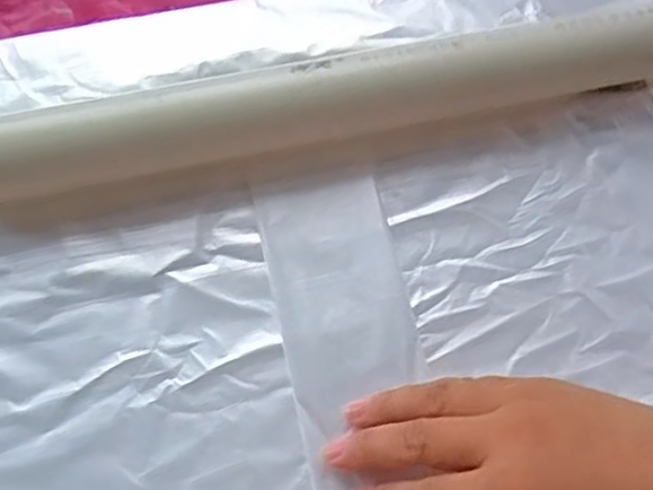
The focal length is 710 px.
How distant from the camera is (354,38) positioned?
0.378 metres

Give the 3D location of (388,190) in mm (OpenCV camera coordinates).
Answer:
(31, -27, 355)

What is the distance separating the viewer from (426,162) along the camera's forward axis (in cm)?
36.1

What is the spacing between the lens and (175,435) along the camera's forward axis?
31.7cm

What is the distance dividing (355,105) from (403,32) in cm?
6.7

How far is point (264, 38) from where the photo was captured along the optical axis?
37.6 cm

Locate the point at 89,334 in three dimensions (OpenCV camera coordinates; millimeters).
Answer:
(-109, 41, 330)

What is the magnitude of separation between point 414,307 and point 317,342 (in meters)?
0.049

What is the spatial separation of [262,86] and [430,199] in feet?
0.326

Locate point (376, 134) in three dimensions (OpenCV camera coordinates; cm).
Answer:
(2.5, -5.5, 35.2)

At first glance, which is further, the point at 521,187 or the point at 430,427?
the point at 521,187

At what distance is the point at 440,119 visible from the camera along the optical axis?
1.167 ft

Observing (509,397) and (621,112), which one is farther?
(621,112)

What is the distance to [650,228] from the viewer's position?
0.353 m

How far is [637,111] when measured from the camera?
0.373 m

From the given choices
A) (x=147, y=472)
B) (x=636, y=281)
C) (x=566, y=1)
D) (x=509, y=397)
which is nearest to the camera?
(x=509, y=397)

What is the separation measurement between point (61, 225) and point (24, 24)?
0.399ft

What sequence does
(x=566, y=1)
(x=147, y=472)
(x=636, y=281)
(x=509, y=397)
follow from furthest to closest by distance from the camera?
(x=566, y=1) > (x=636, y=281) > (x=147, y=472) > (x=509, y=397)

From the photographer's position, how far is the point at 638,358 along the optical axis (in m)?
0.335

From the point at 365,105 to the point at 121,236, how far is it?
0.440ft

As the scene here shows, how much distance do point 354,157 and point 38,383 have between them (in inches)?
7.13

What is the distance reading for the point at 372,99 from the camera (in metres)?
0.342

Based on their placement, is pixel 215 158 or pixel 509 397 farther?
pixel 215 158
